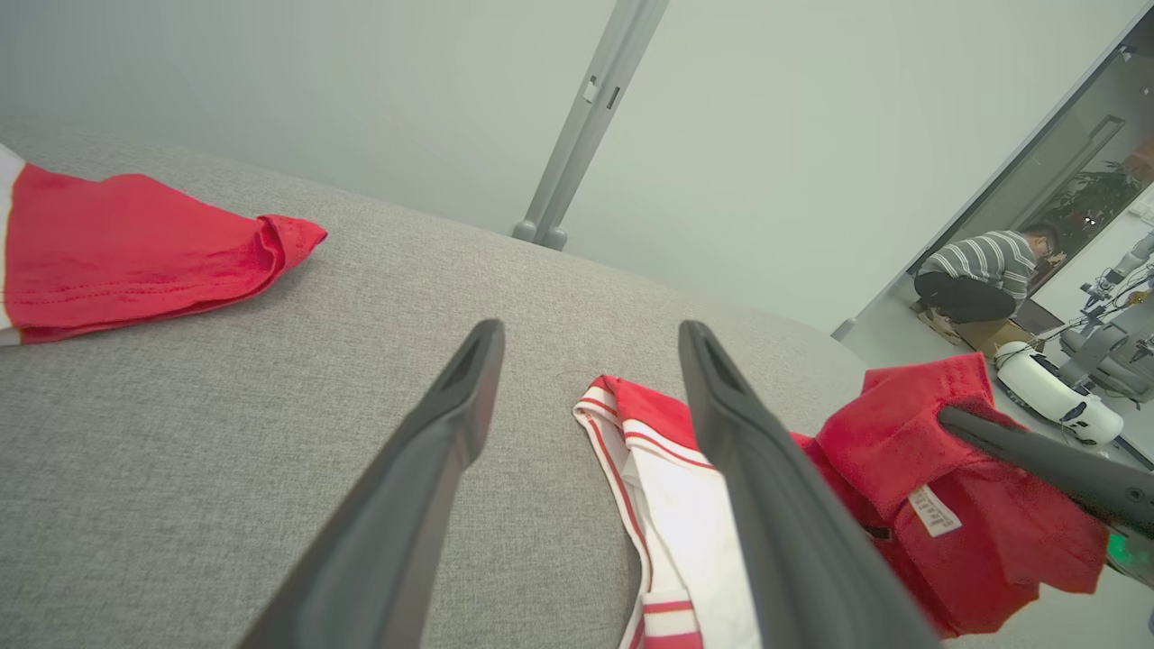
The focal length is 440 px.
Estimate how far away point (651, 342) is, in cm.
37.8
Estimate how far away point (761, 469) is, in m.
0.073
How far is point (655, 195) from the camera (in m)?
0.798
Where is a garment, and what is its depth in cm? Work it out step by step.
Pixel: (967, 300)
Edge pixels: (959, 322), (968, 277)
Size in the image = √((968 - 959)² + (322 - 277)²) = 46 px
Actual size ≈ 28.0 cm
Distance = focal length × actual size / size in the image = 440 × 28.0 / 46 = 267.8 cm
